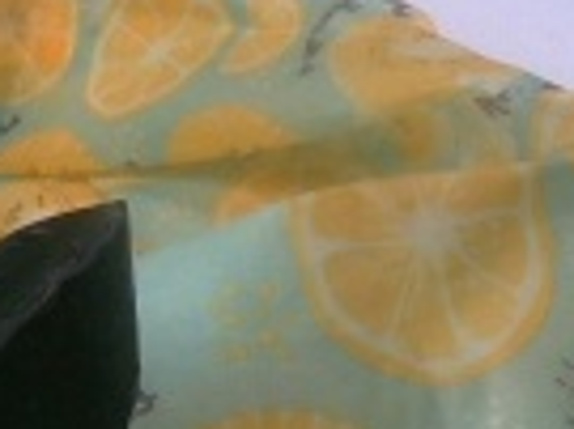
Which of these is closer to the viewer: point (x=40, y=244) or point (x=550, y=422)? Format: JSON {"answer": "point (x=40, y=244)"}
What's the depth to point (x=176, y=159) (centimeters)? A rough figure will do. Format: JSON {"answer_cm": 26}
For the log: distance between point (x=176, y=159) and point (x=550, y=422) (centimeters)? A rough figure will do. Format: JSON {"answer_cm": 15}
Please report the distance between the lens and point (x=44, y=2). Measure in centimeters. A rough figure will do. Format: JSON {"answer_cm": 28}
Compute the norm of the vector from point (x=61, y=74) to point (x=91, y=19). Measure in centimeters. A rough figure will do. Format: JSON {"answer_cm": 2}
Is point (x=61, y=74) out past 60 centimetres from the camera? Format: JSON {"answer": false}
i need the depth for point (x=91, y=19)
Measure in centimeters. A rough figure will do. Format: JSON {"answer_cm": 28}
